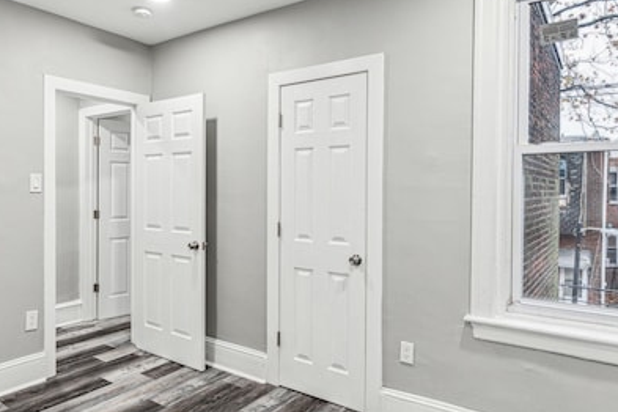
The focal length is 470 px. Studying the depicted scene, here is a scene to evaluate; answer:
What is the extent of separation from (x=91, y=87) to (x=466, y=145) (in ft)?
8.12

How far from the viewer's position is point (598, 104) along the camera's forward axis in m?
2.36

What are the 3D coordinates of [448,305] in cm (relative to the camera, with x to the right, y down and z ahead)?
(70, 51, 260)

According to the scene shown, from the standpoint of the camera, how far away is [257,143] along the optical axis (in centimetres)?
319

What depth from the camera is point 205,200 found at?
11.0ft

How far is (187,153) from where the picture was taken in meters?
3.27

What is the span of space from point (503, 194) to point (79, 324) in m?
3.74

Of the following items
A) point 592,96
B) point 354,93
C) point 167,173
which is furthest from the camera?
point 167,173

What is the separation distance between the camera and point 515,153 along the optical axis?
8.21 ft

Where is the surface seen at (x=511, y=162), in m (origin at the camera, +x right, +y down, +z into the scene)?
(0.97, -0.22, 2.50)

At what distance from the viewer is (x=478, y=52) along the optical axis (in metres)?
2.47

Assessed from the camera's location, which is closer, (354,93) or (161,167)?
(354,93)

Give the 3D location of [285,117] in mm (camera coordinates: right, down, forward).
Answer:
(-166, -577, 3025)

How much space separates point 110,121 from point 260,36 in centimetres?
212

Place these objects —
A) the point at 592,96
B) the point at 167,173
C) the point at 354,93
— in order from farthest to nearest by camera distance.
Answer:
1. the point at 167,173
2. the point at 354,93
3. the point at 592,96

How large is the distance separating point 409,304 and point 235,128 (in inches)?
63.8

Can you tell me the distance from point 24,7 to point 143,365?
8.54 feet

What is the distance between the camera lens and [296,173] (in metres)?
3.00

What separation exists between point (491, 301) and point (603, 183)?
72 centimetres

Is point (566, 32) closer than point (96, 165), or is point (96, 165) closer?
point (566, 32)

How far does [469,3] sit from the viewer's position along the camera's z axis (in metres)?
2.49

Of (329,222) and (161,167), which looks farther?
(161,167)

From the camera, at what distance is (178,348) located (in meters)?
3.41
